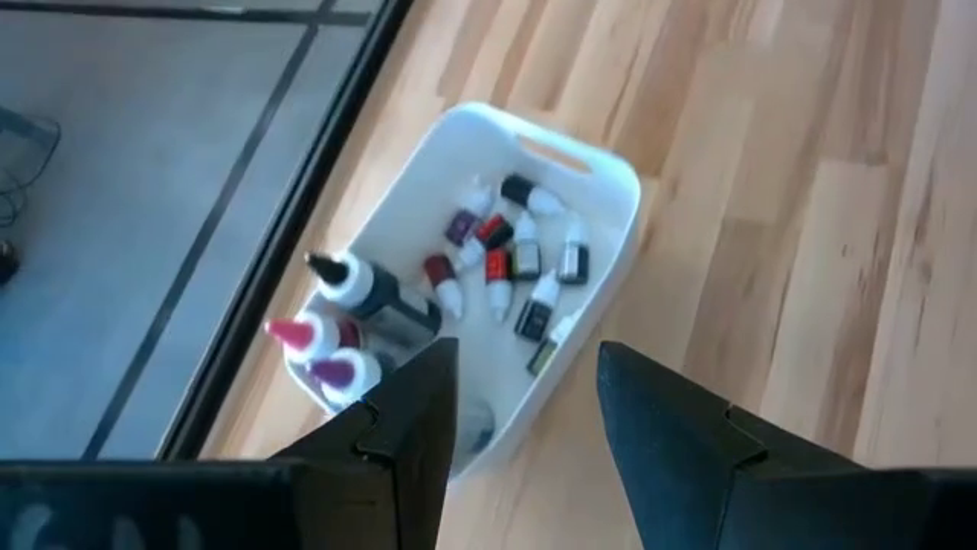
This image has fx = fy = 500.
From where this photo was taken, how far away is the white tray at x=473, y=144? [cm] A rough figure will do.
32 cm
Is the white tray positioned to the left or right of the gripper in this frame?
left
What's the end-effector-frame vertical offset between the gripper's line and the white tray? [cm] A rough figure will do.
up: 3 cm
